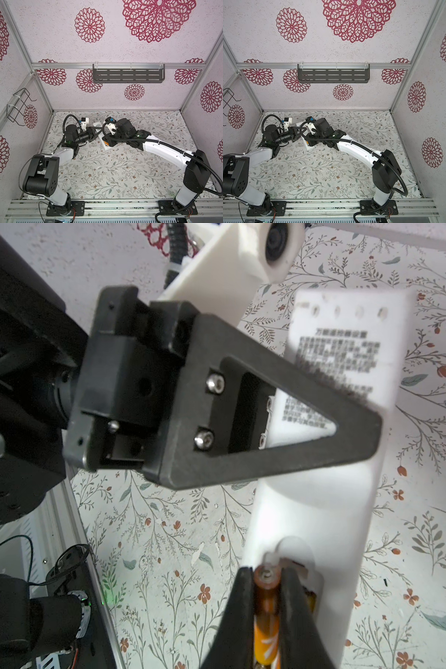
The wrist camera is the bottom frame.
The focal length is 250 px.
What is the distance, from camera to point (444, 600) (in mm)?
201

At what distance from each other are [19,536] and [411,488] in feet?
2.225

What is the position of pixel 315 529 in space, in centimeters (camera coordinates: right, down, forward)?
(3.6, 3.0, 9.2)

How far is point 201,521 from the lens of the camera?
36.8cm

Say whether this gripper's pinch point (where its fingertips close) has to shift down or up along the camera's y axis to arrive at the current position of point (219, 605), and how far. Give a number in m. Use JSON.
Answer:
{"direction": "down", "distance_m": 0.133}

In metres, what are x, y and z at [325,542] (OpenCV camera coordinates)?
(0.039, 0.034, 0.090)

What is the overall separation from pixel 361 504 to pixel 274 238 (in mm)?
126

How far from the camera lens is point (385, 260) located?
0.366 m

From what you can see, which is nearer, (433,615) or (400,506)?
(433,615)

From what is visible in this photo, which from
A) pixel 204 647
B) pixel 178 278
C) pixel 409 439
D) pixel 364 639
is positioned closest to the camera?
pixel 178 278

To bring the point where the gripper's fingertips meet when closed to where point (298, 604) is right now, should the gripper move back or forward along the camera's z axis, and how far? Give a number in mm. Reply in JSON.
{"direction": "back", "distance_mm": 23}

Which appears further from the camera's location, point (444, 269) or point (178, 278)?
point (444, 269)

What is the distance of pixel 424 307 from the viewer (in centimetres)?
30.5

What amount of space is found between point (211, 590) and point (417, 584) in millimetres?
232

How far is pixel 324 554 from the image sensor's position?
3.55 inches

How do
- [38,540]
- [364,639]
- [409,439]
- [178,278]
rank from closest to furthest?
[178,278], [364,639], [409,439], [38,540]

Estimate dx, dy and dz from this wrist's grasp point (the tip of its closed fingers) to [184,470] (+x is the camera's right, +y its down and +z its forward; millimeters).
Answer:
(-30, -39, 6)

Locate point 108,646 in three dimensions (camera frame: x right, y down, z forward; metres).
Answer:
(-0.147, 0.249, 0.371)

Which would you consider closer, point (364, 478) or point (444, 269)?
point (364, 478)

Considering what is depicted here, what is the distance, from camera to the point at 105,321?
9.5cm

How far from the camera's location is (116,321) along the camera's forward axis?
0.093 m

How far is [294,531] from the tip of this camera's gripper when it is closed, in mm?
20

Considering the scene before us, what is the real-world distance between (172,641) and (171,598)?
4.4 centimetres

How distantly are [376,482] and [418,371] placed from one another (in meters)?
0.294

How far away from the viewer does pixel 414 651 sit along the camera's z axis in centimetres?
20.2

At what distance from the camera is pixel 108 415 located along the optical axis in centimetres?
9.1

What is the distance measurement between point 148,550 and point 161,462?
33.6 cm
